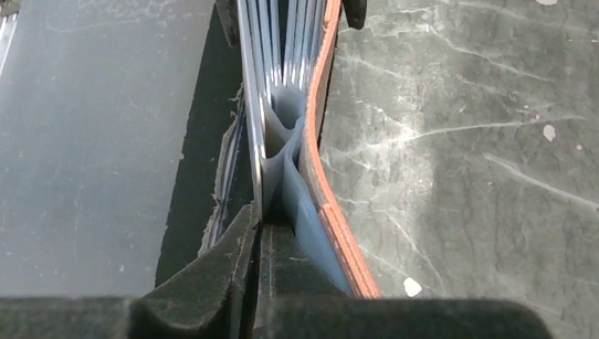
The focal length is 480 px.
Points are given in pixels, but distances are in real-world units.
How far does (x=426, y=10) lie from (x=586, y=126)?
11.8cm

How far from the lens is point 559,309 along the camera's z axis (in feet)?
0.738

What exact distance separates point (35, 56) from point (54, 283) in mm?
295

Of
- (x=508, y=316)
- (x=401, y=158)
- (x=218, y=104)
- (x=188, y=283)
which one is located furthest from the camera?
(x=218, y=104)

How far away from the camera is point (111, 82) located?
18.22 inches

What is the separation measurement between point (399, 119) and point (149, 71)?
0.251m

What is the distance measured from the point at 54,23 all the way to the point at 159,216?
1.110 feet

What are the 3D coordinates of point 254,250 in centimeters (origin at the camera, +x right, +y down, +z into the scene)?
(-1.0, 1.8, 10.8)

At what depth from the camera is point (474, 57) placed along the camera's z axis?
27.6 cm

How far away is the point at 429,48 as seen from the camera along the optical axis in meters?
0.294

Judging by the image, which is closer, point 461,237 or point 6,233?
point 461,237

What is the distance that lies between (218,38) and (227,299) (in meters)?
0.346

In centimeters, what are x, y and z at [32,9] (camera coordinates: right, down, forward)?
(-35.2, -21.1, 61.0)

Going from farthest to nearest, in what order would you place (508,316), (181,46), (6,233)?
(6,233)
(181,46)
(508,316)

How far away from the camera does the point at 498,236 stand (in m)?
0.246

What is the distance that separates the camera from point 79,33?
52.3 centimetres

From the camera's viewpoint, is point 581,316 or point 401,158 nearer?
point 581,316

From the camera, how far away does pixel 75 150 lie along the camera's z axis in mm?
466

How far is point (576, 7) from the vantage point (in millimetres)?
254

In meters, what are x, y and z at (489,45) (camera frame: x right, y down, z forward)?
(0.107, -0.070, 0.274)

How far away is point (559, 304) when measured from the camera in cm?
22.5

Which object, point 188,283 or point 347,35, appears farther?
point 347,35

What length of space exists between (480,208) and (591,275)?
5.7 cm
